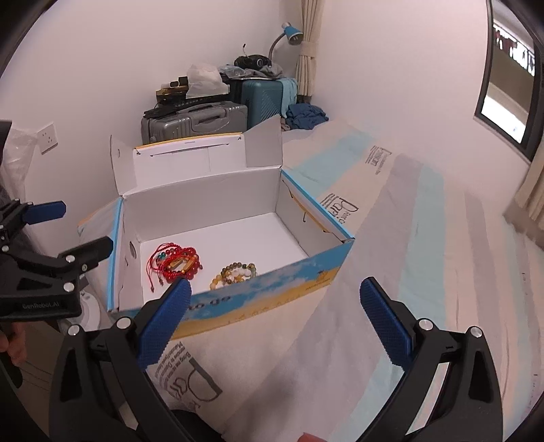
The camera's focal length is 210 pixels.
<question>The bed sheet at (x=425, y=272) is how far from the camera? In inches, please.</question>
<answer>16.6in</answer>
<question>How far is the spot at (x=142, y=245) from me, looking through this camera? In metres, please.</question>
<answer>0.366m</answer>
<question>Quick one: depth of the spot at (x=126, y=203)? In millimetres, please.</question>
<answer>307mm</answer>
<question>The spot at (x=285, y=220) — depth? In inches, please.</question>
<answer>18.3in</answer>
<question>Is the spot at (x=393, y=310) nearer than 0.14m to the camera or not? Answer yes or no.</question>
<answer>Yes</answer>
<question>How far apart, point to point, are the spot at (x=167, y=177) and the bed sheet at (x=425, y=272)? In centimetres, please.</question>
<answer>73.4cm</answer>
